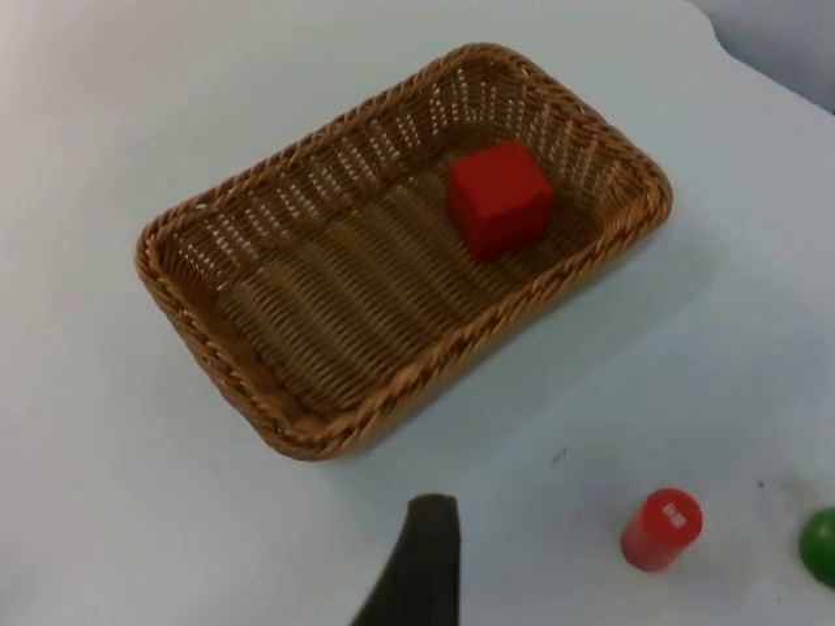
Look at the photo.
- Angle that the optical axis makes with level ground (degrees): 58
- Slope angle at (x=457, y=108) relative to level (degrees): 73
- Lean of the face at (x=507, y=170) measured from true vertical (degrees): 89
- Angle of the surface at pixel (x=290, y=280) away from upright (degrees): 89
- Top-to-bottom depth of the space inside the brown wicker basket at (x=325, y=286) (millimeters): 55
